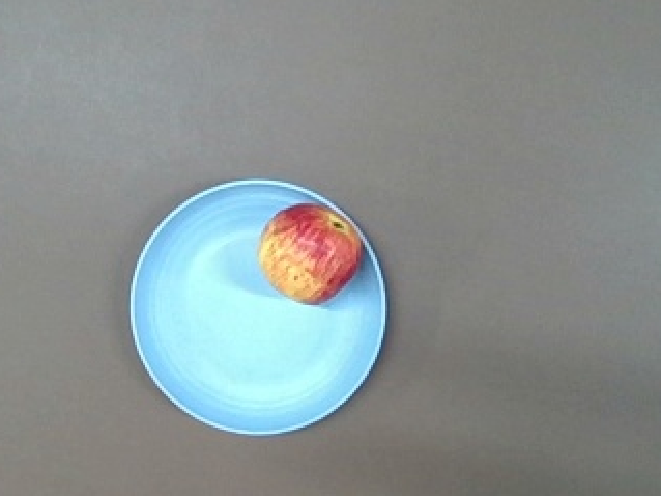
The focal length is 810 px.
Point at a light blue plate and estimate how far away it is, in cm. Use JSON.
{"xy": [251, 360], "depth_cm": 64.9}
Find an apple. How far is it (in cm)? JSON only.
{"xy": [311, 245], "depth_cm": 56.3}
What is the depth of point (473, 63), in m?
0.611
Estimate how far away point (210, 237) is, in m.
0.638
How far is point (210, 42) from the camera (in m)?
0.628
